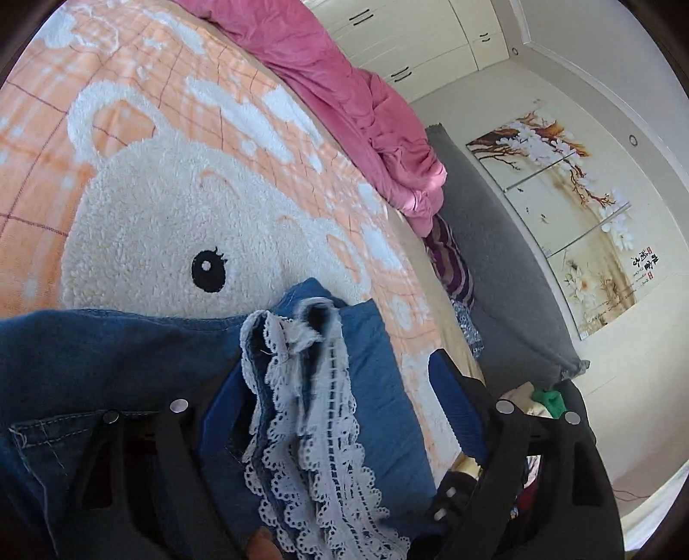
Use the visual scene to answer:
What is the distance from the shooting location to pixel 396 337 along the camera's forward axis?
349 millimetres

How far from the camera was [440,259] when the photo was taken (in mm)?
1217

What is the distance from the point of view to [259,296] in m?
0.175

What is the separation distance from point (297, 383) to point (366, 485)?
0.090m

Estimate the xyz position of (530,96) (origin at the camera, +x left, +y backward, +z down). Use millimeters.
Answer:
(-1835, -1562, -1820)

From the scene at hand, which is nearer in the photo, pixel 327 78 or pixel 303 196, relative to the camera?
pixel 303 196

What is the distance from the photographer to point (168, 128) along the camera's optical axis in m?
0.146

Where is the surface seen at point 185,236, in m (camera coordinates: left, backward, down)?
(0.095, -0.138, -0.028)

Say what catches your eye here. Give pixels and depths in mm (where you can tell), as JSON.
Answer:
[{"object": "lace hem", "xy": [309, 409]}, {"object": "bed", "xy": [163, 206], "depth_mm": 128}]

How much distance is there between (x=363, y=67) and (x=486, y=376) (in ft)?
9.092

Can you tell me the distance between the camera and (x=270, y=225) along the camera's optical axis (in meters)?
0.221

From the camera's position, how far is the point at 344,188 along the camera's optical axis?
483mm

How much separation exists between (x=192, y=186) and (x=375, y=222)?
427 mm

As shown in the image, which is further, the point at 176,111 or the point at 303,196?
the point at 303,196

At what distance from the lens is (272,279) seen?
0.195 m

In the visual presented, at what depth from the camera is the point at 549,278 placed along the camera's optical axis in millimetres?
1307

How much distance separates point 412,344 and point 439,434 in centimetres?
14.7

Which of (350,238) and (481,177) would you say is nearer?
(350,238)
